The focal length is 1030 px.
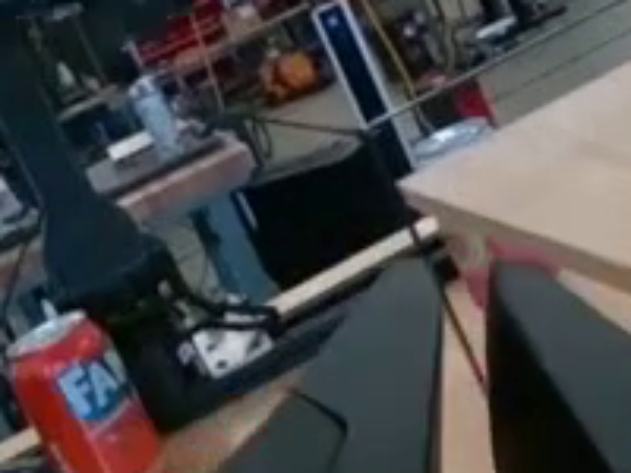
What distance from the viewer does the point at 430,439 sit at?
2.70 inches

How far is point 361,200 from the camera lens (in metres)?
2.948

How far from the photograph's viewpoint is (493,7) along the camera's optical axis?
4527 millimetres

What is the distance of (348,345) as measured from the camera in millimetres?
83

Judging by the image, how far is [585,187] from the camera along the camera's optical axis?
14.62 inches

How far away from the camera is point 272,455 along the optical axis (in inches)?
2.62

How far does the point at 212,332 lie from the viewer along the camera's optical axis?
2.733 ft

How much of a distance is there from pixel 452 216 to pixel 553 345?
1.180 ft

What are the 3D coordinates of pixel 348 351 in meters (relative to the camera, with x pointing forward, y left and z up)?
(0.082, -0.003, -0.009)

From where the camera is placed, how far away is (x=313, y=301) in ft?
2.767

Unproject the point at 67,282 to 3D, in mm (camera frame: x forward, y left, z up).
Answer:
(709, 165, -29)

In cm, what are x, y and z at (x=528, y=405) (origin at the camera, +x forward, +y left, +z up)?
(8.7, -1.8, -1.4)

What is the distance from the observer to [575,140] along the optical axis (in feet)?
1.428

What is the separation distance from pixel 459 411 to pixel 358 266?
1.013 ft

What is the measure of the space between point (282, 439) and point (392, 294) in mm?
28
